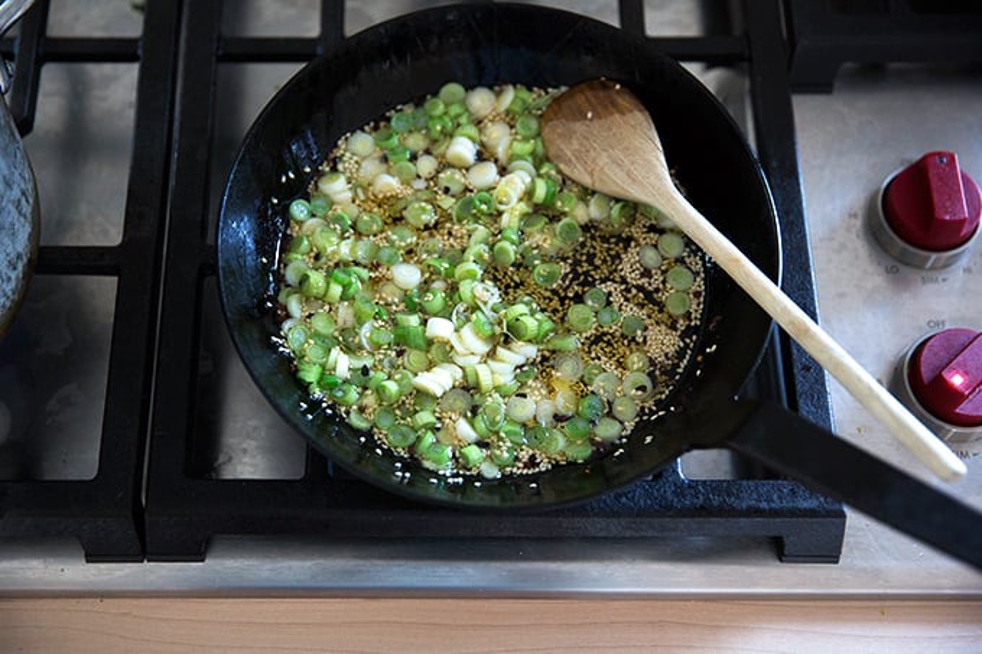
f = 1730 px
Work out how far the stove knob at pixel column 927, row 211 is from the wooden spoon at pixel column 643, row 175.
about 15.1 centimetres
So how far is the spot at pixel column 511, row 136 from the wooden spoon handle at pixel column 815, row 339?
about 24.1 centimetres
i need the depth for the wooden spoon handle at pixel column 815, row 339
about 82.4 centimetres
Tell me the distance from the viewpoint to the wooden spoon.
about 92.8 centimetres
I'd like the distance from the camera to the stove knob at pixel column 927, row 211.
about 91.7 centimetres
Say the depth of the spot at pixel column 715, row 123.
about 93.2 centimetres
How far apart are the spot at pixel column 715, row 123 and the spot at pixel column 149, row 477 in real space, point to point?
about 35.2 centimetres
